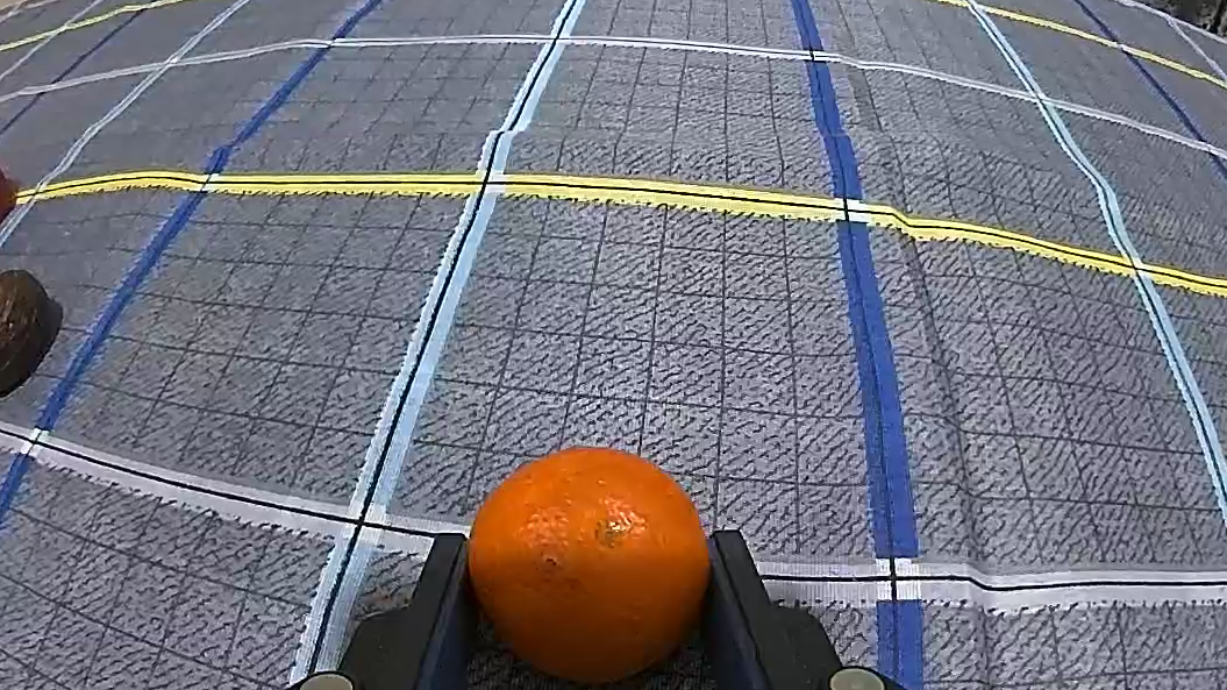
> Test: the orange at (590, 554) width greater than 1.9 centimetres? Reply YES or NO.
YES
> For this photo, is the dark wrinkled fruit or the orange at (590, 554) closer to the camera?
the orange
